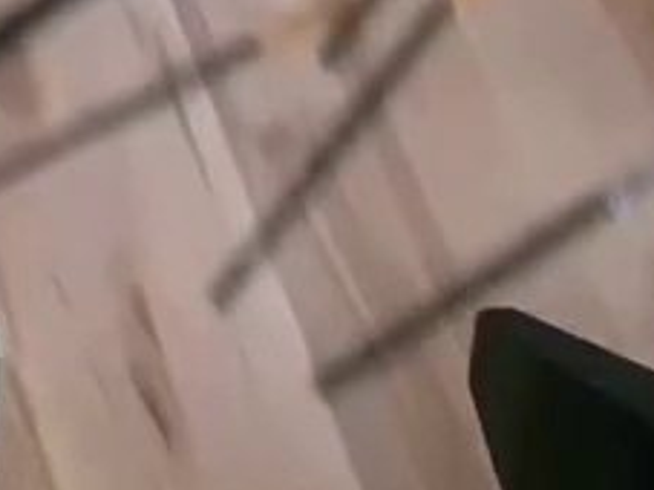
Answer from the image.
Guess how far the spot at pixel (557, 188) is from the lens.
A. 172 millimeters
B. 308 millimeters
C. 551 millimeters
B
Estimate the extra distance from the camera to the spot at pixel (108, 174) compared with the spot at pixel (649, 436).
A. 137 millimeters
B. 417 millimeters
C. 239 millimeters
C
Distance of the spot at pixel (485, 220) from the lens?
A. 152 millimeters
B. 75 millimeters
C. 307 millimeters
C
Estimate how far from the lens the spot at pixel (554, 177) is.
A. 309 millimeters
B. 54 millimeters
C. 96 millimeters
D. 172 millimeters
A
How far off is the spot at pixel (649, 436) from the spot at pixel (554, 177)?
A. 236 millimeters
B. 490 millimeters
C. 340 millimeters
A
